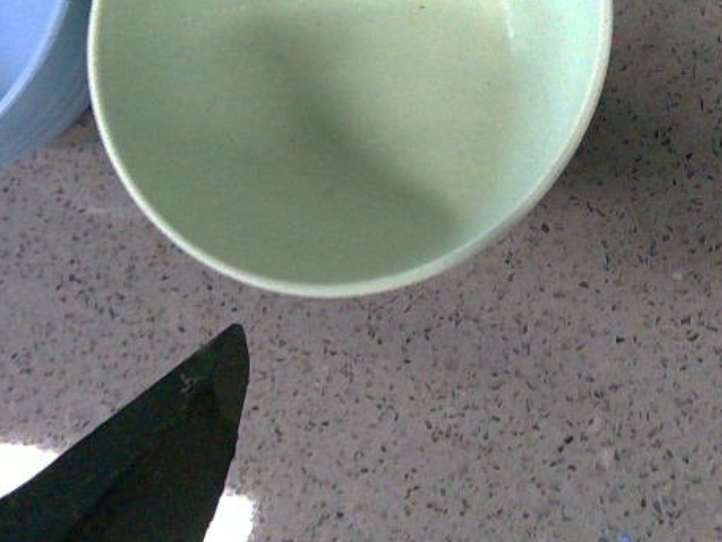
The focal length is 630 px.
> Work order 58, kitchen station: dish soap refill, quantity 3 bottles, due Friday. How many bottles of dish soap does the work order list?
3 bottles
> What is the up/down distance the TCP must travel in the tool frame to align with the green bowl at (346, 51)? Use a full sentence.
In end-effector coordinates, the vertical delta from the gripper's pointing axis to the green bowl at (346, 51) is 0.8 cm up.
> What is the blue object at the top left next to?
The blue object is next to the pale green bowl.
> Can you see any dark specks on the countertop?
Yes, the countertop is covered in small dark specks.
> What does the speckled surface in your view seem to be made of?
It seems to be made of stone, such as granite or a similar composite.
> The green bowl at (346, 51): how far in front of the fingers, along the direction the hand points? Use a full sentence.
Counting only the direction the gripper points, the green bowl at (346, 51) is ahead of the jaw tips by 13.0 cm.
